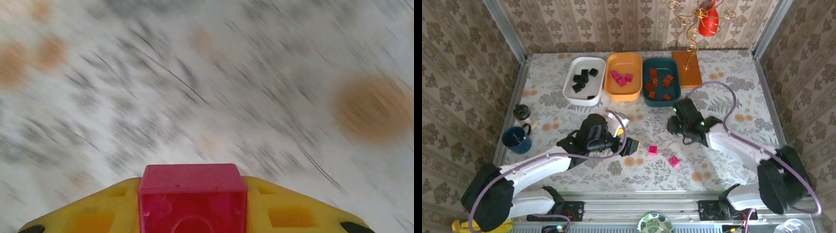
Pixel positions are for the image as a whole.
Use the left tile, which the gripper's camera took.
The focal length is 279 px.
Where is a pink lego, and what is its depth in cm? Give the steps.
Location: (192, 212)
Edge pixels: (139, 211), (246, 211)
Apparent size = 246 − 139 = 107 px
True size ≈ 2.8 cm
Depth = focal length × true size ÷ apparent size = 279 × 2.8 ÷ 107 = 7.3 cm
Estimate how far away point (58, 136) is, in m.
0.205
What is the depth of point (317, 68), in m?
0.160
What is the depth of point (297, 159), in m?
0.159
